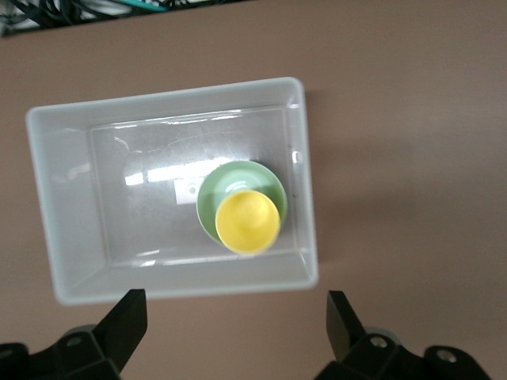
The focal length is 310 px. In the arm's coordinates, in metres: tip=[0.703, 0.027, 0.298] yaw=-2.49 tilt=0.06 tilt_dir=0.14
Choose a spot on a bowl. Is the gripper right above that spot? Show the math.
Bowl: at (230, 181)
Spot straight below the gripper: (257, 235)
Error right in the image ≈ -0.042 m
Error up in the image ≈ 0.064 m
Image right, in the arm's axes = (cos(yaw), sin(yaw)) = (cos(-2.49), sin(-2.49)) = (-0.795, -0.606)
Image up, in the arm's axes = (-sin(yaw), cos(yaw)) = (0.606, -0.795)
Move = error right · image right + error up · image up = -0.042 · (-0.795, -0.606) + 0.064 · (0.606, -0.795) = (0.072, -0.025) m
New position = tip + move = (0.703, 0.027) + (0.072, -0.025) = (0.775, 0.002) m
Length of the move = √(0.072² + (-0.025)²) = 0.076 m
Lined up (within 0.02 m)? 0.076 ≥ 0.02, so no
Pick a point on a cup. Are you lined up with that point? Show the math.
Cup: at (247, 222)
Spot straight below the gripper: (257, 235)
Error right in the image ≈ -0.012 m
Error up in the image ≈ 0.014 m
Image right, in the arm's axes = (cos(yaw), sin(yaw)) = (cos(-2.49), sin(-2.49)) = (-0.795, -0.606)
Image up, in the arm's axes = (-sin(yaw), cos(yaw)) = (0.606, -0.795)
Move = error right · image right + error up · image up = -0.012 · (-0.795, -0.606) + 0.014 · (0.606, -0.795) = (0.018, -0.004) m
New position = tip + move = (0.703, 0.027) + (0.018, -0.004) = (0.721, 0.023) m
Length of the move = √(0.018² + (-0.004)²) = 0.018 m
Lined up (within 0.02 m)? 0.018 < 0.02, so yes
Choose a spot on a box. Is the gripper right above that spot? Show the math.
Box: at (47, 207)
Spot straight below the gripper: (257, 235)
Error right in the image ≈ -0.253 m
Error up in the image ≈ 0.039 m
Image right, in the arm's axes = (cos(yaw), sin(yaw)) = (cos(-2.49), sin(-2.49)) = (-0.795, -0.606)
Image up, in the arm's axes = (-sin(yaw), cos(yaw)) = (0.606, -0.795)
Move = error right · image right + error up · image up = -0.253 · (-0.795, -0.606) + 0.039 · (0.606, -0.795) = (0.225, 0.122) m
New position = tip + move = (0.703, 0.027) + (0.225, 0.122) = (0.928, 0.149) m
Length of the move = √(0.225² + 0.122²) = 0.256 m
Lined up (within 0.02 m)? 0.256 ≥ 0.02, so no
